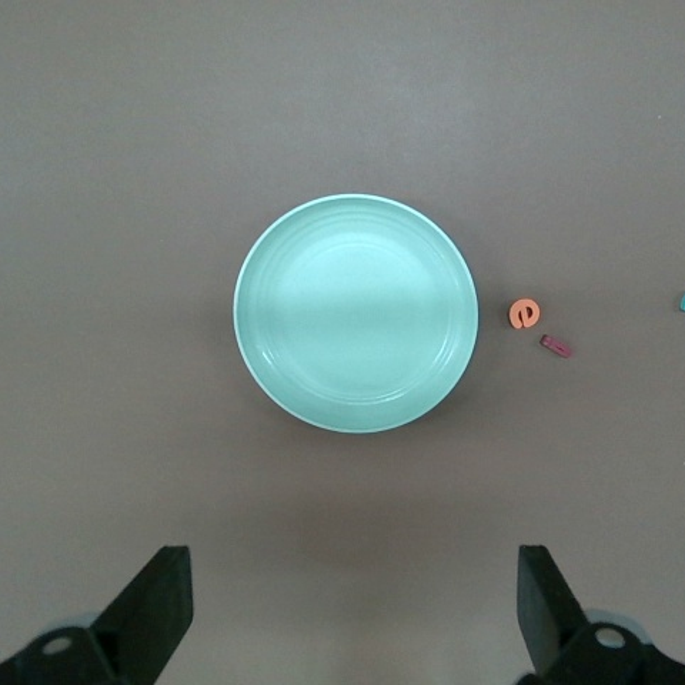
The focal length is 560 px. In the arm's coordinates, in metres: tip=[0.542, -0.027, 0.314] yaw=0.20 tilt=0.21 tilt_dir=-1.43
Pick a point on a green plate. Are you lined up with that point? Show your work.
Green plate: at (356, 307)
Spot straight below the gripper: (382, 313)
Offset right in the image ≈ -0.022 m
Offset up in the image ≈ 0.006 m
Image right, in the arm's axes = (cos(yaw), sin(yaw)) = (cos(0.20), sin(0.20)) = (0.980, 0.199)
Image up, in the arm's axes = (-sin(yaw), cos(yaw)) = (-0.199, 0.980)
Move = offset right * image right + offset up * image up = -0.022 * (0.980, 0.199) + 0.006 * (-0.199, 0.980) = (-0.023, 0.002) m
Goal = tip + move = (0.542, -0.027) + (-0.023, 0.002) = (0.519, -0.025) m
Length of the move = sqrt((-0.023)^2 + 0.002^2) = 0.023 m
Lined up (within 0.02 m)? 0.023 >= 0.02, so no
